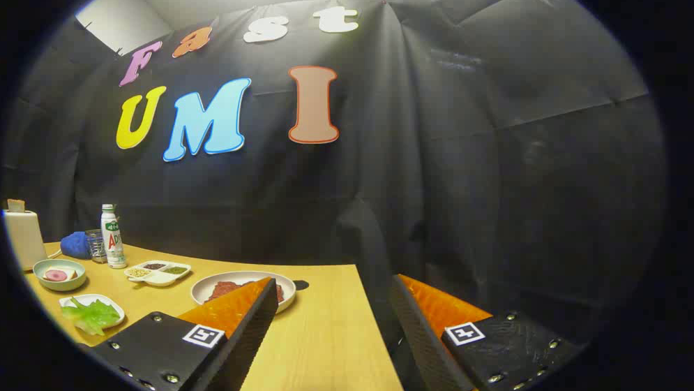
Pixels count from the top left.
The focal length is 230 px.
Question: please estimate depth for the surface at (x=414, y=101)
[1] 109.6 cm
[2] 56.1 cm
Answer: [2]

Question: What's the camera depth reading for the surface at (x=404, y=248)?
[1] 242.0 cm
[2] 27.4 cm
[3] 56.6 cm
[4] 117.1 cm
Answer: [3]

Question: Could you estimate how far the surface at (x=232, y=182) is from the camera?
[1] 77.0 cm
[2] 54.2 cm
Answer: [2]

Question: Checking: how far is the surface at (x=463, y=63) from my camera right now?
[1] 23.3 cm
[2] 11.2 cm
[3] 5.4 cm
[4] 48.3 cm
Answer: [4]

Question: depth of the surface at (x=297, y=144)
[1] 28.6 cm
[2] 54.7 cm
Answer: [2]

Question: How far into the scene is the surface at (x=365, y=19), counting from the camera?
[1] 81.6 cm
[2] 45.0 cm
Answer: [2]

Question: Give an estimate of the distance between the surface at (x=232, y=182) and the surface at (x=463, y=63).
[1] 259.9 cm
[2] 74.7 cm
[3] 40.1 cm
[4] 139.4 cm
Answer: [2]

